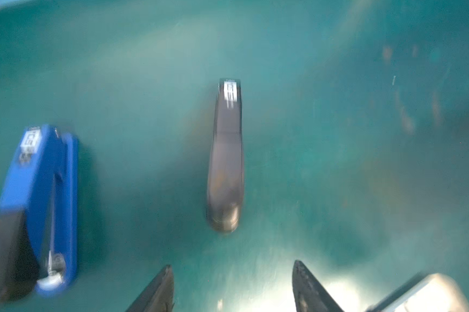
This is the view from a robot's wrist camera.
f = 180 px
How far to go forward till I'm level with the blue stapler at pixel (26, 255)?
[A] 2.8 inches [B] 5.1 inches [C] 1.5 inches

C

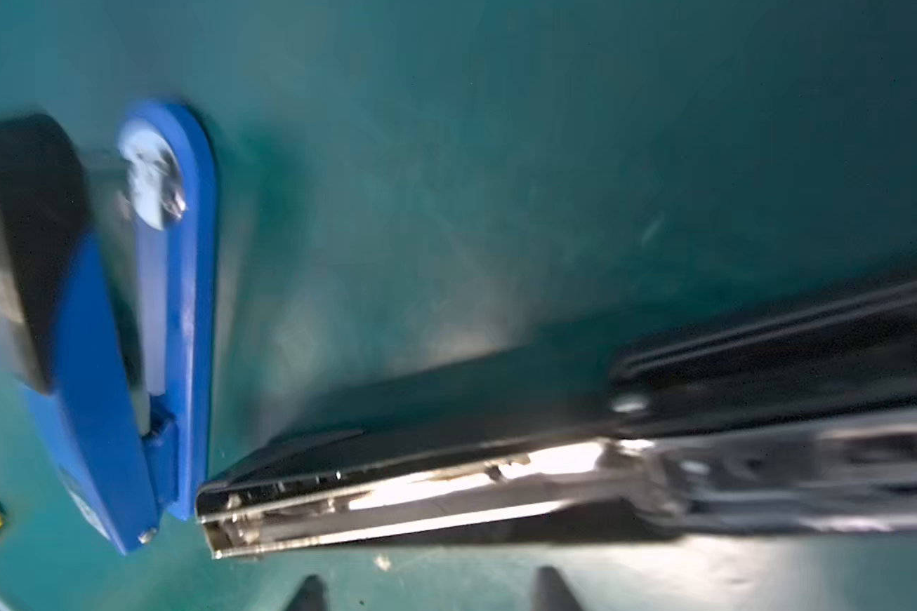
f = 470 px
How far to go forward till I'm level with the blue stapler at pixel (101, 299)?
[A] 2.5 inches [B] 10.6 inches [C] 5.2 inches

A

